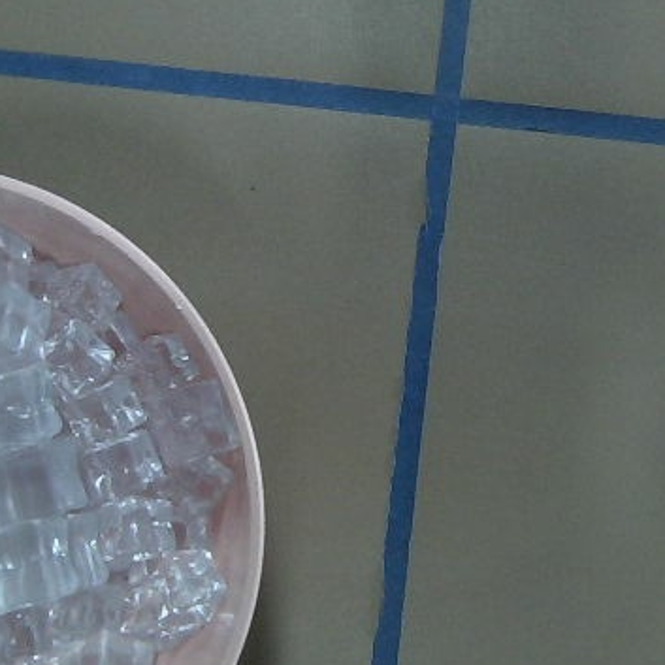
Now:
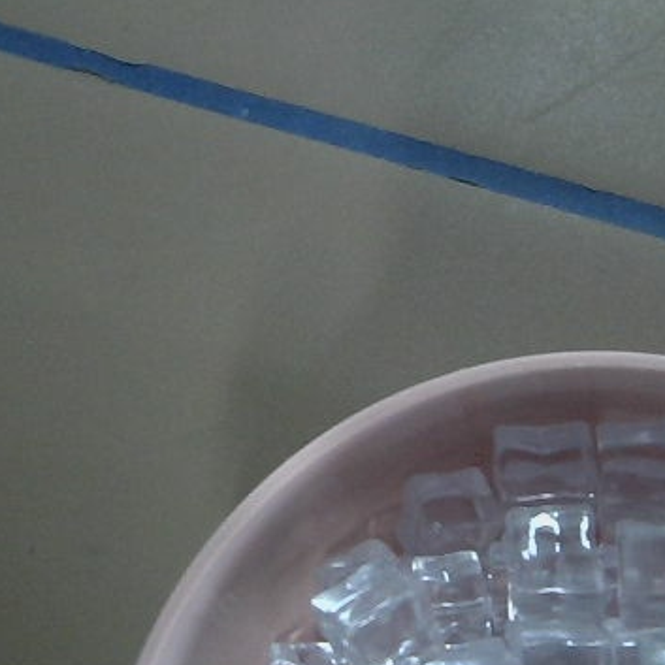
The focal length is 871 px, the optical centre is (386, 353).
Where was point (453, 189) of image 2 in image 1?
out of view
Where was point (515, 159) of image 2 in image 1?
out of view
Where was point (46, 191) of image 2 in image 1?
out of view
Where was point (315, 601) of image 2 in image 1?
out of view
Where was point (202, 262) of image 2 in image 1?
out of view
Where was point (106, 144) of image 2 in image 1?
out of view
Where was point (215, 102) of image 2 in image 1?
out of view
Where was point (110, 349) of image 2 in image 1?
out of view
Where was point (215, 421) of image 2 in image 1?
out of view
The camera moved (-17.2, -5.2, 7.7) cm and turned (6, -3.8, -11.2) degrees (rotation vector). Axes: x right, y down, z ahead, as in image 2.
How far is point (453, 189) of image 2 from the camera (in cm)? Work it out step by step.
Same point in image 1: out of view, so can't triangulate
Estimated depth ~ 28.6 cm
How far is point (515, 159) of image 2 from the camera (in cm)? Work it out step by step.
Same point in image 1: out of view, so can't triangulate
Estimated depth ~ 28.6 cm
